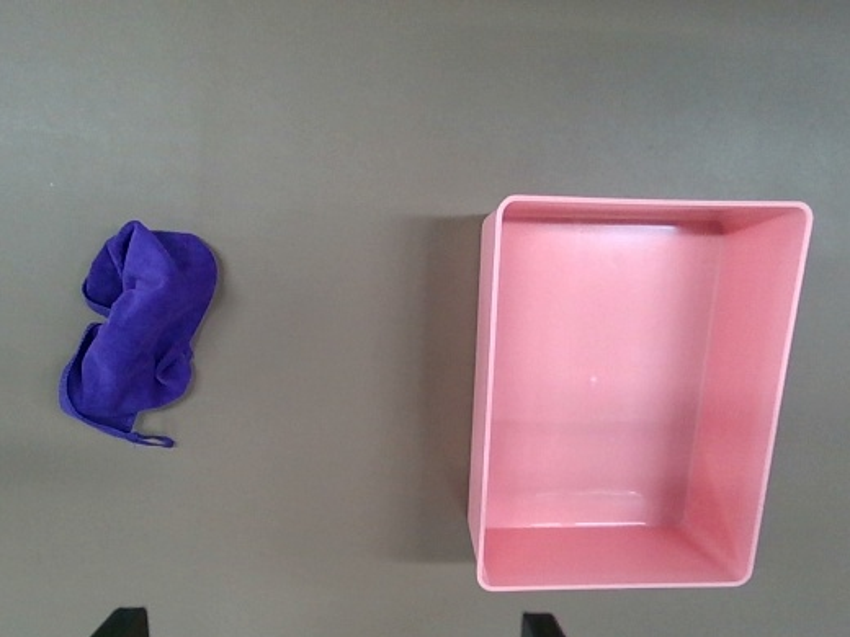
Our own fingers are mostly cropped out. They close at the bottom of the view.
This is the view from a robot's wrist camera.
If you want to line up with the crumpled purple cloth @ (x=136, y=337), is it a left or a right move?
left

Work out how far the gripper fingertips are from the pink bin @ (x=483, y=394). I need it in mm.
around 384 mm

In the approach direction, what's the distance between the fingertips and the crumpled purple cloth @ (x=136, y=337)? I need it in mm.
around 356 mm

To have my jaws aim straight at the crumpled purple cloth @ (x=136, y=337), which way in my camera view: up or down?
up

